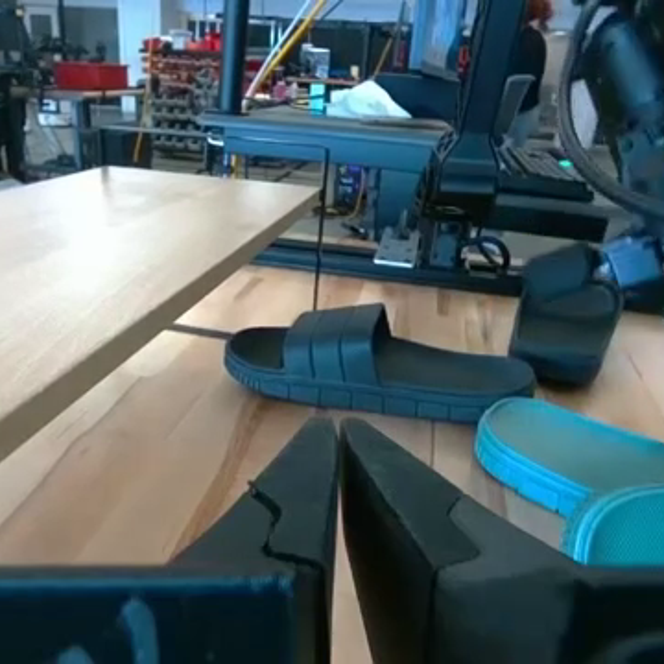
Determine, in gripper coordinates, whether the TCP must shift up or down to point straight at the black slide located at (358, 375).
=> down
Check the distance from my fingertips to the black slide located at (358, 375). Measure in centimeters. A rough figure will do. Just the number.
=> 30
